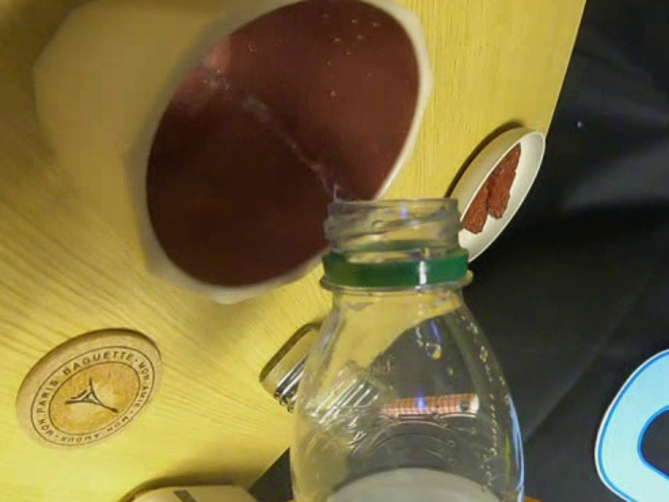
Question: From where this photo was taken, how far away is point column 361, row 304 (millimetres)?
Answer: 90 millimetres

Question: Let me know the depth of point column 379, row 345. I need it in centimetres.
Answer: 8.6 centimetres

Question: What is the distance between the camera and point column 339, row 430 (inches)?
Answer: 3.4 inches

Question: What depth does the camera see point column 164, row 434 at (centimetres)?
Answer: 32.7 centimetres

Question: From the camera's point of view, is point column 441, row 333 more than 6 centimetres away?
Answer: yes

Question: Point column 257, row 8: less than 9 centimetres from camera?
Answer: yes

